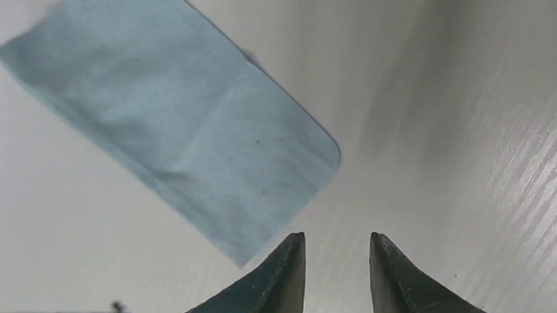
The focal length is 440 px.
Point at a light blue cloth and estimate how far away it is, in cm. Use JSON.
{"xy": [126, 61], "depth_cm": 18.8}
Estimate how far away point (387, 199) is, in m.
0.172
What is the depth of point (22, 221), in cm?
23.4
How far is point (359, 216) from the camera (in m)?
0.177
